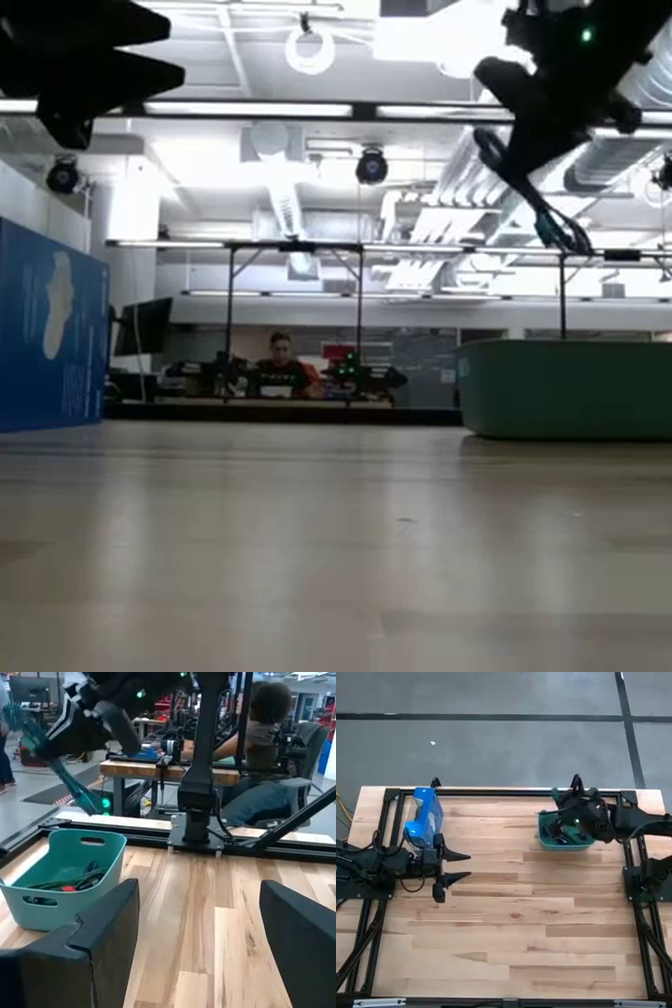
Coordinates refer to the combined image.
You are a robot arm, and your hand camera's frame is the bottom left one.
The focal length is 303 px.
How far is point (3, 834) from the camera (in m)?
2.659
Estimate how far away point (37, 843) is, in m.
0.671
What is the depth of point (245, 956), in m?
0.399
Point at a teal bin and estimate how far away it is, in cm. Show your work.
Position in the image: (63, 879)
Opposite edges: (11, 915), (116, 833)
Size in pixels = sqrt((116 - 11)^2 + (915 - 833)^2) = 133 px
Real size ≈ 21.9 cm
Depth = focal length * real size / size in pixels = 303 * 21.9 / 133 = 49.9 cm
